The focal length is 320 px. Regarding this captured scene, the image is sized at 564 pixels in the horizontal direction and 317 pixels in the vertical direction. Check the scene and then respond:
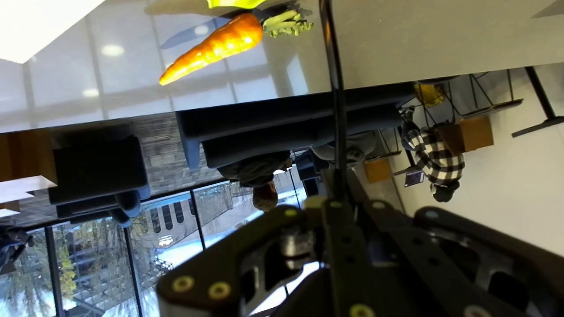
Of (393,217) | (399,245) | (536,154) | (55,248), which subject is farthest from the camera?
(55,248)

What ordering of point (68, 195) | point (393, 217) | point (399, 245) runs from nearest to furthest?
point (399, 245)
point (393, 217)
point (68, 195)

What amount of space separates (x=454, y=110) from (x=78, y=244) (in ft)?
20.622

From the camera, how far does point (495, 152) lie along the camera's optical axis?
357.2 centimetres

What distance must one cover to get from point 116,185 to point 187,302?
9.525ft

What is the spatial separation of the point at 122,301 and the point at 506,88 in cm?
645.8

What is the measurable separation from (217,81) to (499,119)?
12.661ft

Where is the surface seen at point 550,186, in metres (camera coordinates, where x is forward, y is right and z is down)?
(3.130, 2.594, 0.267)

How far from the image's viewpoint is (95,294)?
5560 mm

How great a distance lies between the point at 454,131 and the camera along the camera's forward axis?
11.714 ft

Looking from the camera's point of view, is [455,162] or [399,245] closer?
[399,245]

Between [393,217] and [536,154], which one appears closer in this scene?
[393,217]

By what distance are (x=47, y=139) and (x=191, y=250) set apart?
412.1 cm

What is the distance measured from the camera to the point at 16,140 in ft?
6.953

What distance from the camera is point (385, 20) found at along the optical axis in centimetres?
50.7

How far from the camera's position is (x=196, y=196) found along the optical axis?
6.504 meters

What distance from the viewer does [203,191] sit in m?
6.577

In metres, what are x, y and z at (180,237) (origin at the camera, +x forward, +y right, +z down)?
(6.181, -1.947, 1.513)

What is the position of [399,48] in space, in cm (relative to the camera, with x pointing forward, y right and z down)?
(62.8, 22.7, -21.4)

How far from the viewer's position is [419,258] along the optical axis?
0.297 feet

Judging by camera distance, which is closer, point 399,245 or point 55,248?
point 399,245

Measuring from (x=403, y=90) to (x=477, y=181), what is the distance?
2.223 m

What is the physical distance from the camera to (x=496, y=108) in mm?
3265
